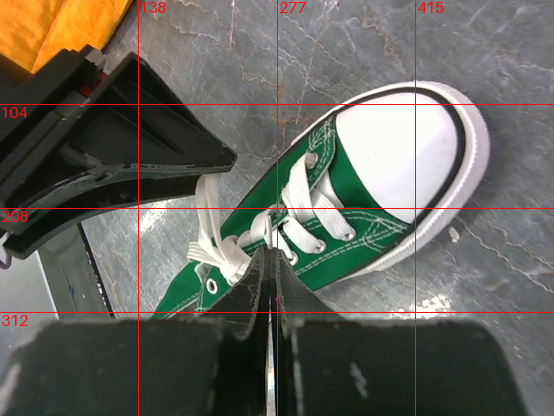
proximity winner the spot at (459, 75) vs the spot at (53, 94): the spot at (53, 94)
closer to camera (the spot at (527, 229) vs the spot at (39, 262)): the spot at (527, 229)
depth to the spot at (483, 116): 176 millimetres
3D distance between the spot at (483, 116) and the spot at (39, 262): 557 millimetres
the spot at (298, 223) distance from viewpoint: 177 millimetres
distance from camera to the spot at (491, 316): 179 millimetres
